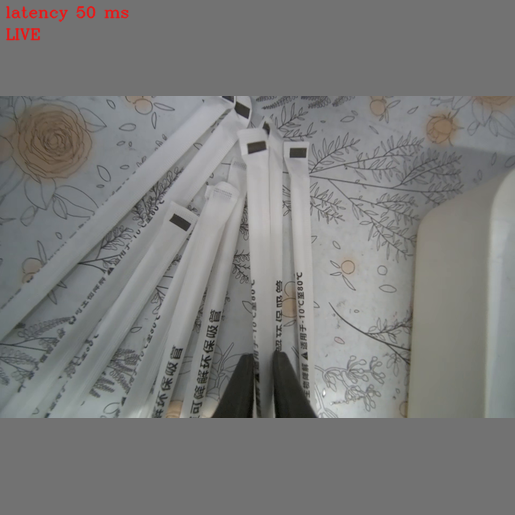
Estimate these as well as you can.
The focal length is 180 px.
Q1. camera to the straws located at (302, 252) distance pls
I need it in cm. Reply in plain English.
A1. 10.3 cm from the camera.

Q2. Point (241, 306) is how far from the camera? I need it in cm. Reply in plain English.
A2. Around 10.2 cm.

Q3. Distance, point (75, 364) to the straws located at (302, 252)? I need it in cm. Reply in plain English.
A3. About 13.0 cm apart.

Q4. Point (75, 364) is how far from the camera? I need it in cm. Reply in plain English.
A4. 9.2 cm or so.

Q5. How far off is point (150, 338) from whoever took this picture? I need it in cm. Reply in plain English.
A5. Looks like 9.5 cm.

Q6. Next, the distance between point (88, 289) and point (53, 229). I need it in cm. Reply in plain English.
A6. Close to 3.4 cm.

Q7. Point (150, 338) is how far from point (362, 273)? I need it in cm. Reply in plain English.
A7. It comes to 12.4 cm.

